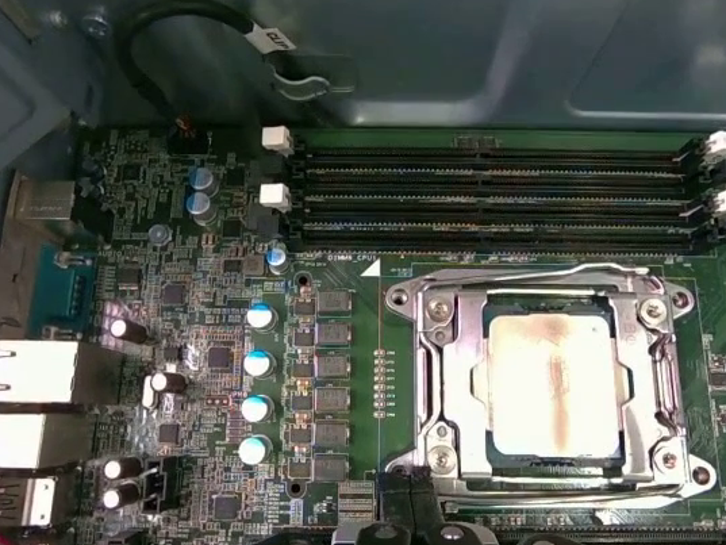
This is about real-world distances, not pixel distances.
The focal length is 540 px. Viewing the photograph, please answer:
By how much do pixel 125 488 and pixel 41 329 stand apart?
5.7 centimetres

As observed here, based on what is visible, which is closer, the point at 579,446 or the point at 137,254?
the point at 579,446

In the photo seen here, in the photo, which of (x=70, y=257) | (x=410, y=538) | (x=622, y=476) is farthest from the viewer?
(x=70, y=257)

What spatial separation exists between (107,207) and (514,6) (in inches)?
5.69

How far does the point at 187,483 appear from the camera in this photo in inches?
6.46

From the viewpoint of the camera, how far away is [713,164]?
174 mm

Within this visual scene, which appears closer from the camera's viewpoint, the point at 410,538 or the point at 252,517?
the point at 410,538

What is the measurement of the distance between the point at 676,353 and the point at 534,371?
0.051m

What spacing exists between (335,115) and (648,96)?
10.6cm

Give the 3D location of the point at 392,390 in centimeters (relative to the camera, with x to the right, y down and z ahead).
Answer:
(1.0, 3.8, 17.0)

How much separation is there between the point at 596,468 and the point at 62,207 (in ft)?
0.586

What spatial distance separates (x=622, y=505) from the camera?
0.519 ft

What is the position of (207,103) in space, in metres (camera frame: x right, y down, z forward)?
(-0.052, -0.057, 0.184)

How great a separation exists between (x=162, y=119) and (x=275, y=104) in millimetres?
40

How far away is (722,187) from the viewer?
0.172 metres

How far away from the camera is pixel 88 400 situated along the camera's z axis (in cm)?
15.3

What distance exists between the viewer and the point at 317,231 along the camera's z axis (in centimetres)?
18.0

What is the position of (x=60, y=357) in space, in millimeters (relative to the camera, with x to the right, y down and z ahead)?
(-82, 23, 146)

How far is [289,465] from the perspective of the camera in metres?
0.165

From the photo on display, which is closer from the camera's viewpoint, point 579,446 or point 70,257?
point 579,446

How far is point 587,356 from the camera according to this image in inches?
6.49

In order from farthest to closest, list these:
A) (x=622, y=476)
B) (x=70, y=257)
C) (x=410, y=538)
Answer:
(x=70, y=257) > (x=622, y=476) > (x=410, y=538)

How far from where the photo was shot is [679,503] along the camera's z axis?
160mm
